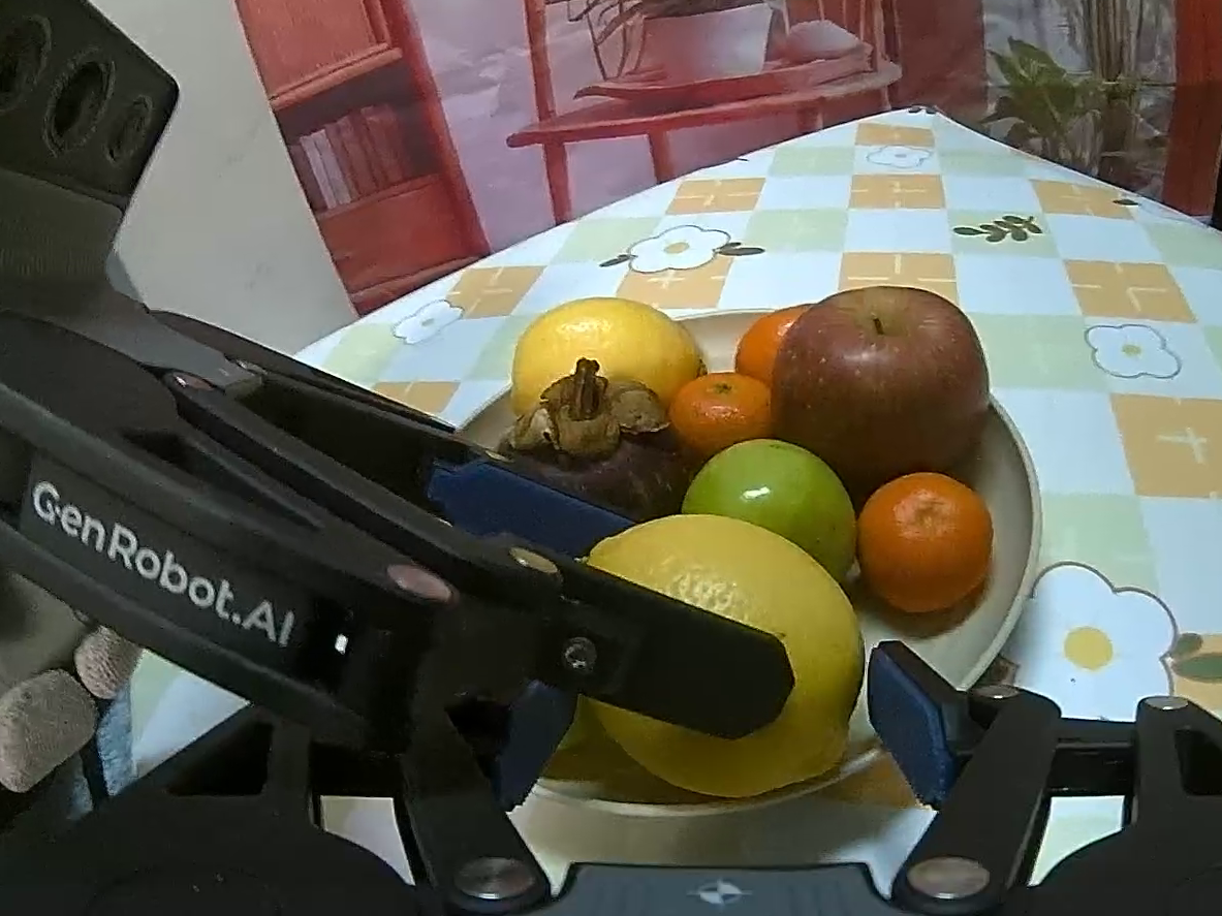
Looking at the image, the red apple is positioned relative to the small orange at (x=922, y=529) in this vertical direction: up.
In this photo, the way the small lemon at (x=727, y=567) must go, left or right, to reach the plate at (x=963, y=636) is right.
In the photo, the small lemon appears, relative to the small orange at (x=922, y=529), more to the left.
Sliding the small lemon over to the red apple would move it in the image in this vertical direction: up.
